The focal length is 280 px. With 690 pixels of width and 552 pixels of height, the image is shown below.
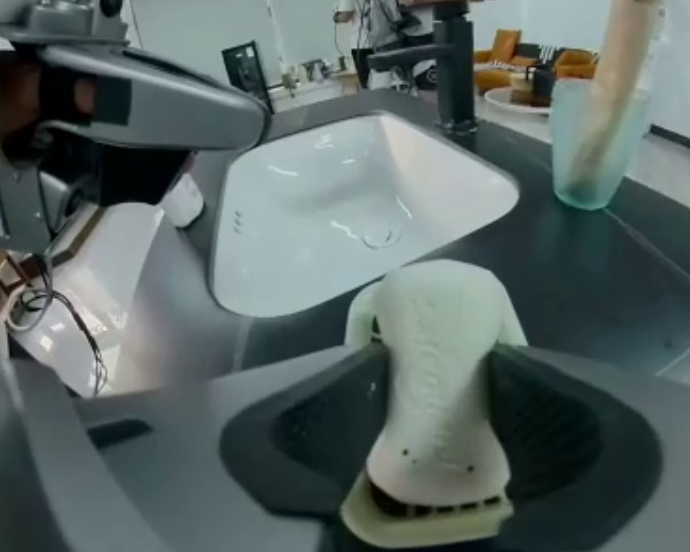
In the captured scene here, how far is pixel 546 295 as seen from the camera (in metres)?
0.142

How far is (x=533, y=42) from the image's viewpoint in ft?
6.222

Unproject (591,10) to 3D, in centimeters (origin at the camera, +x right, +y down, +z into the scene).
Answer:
(202.8, -231.3, 111.1)

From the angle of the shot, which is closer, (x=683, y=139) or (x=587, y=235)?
(x=587, y=235)

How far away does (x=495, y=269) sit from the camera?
0.168 metres

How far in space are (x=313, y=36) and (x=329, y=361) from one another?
4.127 m

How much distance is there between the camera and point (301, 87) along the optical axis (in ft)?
10.369

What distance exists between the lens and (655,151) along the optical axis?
1.103 m

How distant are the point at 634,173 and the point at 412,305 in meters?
2.061

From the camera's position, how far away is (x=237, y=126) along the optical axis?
0.119 m

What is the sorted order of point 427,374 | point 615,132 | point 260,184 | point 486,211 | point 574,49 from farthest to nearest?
point 574,49
point 260,184
point 486,211
point 615,132
point 427,374

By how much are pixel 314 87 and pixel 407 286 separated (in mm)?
3872

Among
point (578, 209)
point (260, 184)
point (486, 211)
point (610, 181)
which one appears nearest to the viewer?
point (610, 181)

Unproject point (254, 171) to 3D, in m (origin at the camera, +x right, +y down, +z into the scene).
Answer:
(-0.160, -0.169, 0.473)

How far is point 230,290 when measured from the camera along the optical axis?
0.243 m

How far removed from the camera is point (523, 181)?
8.69 inches

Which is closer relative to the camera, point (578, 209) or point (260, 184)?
point (578, 209)

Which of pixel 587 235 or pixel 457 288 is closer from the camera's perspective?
pixel 457 288

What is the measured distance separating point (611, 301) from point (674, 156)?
96.63 inches

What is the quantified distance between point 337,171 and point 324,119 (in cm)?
12.2

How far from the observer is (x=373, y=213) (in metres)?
0.480

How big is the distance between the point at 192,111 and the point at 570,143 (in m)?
0.238

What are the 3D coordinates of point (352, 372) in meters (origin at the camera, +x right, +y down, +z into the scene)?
(0.002, 0.031, 0.094)
